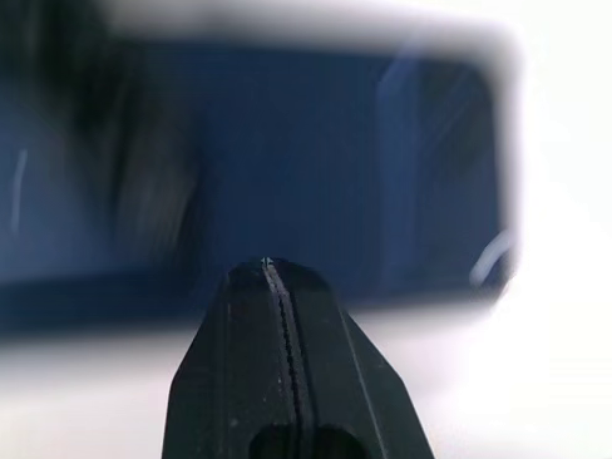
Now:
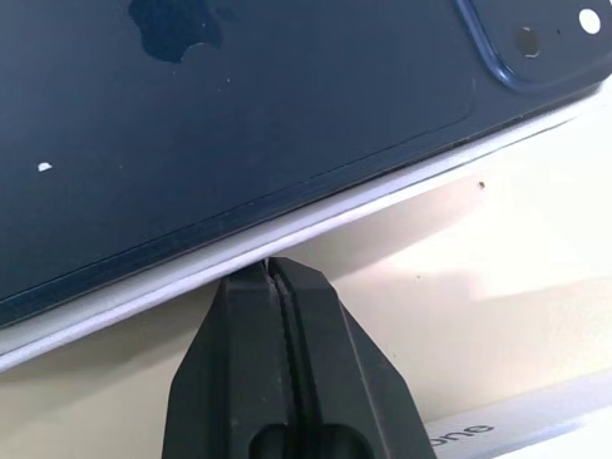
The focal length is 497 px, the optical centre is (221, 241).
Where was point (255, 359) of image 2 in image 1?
on the gripper
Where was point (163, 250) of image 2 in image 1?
moved
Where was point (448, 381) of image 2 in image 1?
out of view
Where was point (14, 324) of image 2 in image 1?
moved
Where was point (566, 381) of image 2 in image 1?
out of view
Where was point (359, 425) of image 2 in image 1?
on the gripper
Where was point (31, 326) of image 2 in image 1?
moved
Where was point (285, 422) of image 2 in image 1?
on the gripper
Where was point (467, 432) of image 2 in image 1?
out of view
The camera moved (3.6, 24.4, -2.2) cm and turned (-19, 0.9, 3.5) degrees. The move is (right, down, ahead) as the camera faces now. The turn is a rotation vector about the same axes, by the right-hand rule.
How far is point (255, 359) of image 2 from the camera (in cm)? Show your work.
Match in image 1: it moves with the camera, so can't triangulate
Estimated depth ≈ 6.5 cm
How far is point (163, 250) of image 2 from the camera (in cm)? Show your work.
Match in image 1: it moved, so can't triangulate
Estimated depth ≈ 8.3 cm
